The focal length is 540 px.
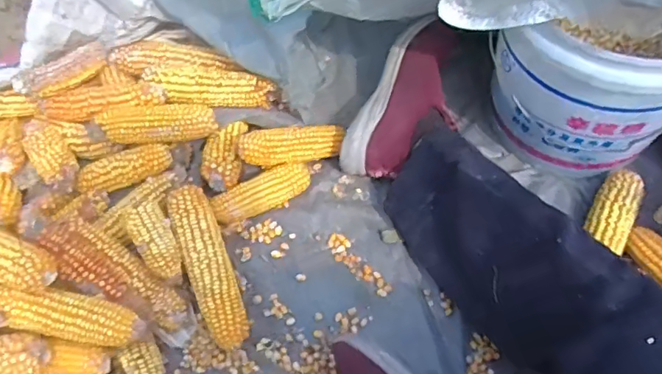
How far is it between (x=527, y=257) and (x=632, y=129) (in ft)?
0.73

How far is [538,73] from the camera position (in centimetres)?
58.9

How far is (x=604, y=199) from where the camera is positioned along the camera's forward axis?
0.67m

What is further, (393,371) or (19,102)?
(19,102)

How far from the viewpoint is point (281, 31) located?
641 mm

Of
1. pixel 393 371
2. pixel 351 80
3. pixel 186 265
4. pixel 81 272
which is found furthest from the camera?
pixel 351 80

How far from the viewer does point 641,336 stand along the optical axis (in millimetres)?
420

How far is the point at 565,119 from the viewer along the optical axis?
61.5 centimetres

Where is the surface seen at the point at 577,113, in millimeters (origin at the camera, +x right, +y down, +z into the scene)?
(277, -82, 598)

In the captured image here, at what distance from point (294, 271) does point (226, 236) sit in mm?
106

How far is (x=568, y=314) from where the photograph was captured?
1.536 ft

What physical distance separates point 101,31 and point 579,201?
0.69m

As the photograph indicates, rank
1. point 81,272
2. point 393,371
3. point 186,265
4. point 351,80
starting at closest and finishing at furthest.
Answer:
point 393,371 < point 81,272 < point 186,265 < point 351,80

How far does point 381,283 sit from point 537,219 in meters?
0.21

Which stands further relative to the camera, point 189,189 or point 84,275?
point 189,189

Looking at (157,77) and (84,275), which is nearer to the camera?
(84,275)

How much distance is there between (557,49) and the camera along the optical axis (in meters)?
0.54

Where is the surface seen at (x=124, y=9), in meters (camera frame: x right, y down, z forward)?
(-0.269, -0.230, 0.699)

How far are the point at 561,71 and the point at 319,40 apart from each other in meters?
0.40

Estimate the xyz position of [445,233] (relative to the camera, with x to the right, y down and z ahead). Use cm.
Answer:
(13.4, 5.4, 62.2)

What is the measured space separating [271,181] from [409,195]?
178 millimetres

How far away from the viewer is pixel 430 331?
62.8cm

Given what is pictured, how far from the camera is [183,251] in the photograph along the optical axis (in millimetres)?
644
